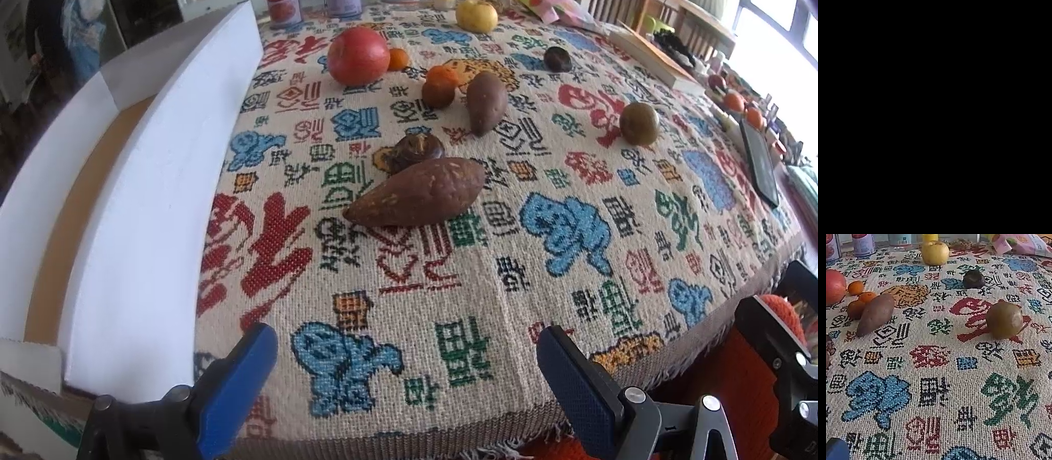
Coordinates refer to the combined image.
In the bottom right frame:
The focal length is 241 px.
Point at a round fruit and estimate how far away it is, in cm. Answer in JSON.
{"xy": [1005, 319], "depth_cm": 28.1}
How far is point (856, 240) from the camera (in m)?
0.554
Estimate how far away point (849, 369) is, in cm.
26.8
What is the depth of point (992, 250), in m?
0.597
